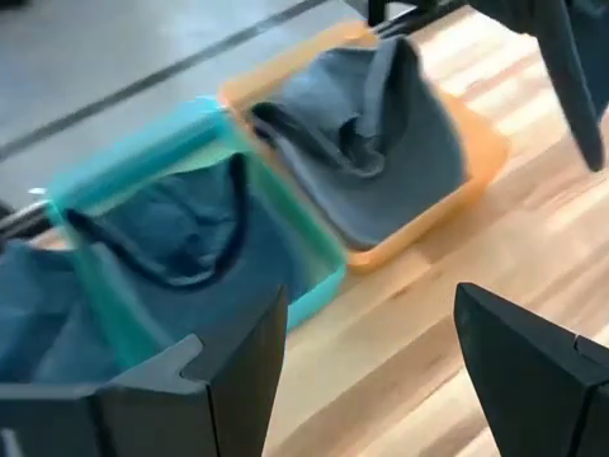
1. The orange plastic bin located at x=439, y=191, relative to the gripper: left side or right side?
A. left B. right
B
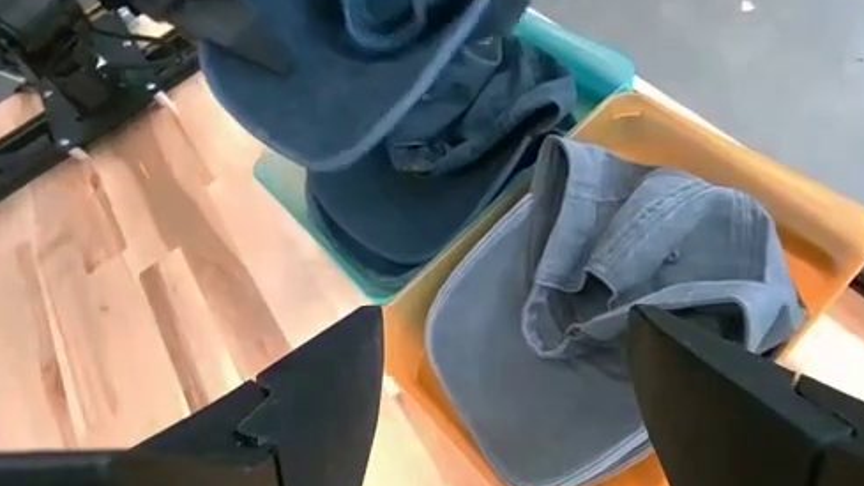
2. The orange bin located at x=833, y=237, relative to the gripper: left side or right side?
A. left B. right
B
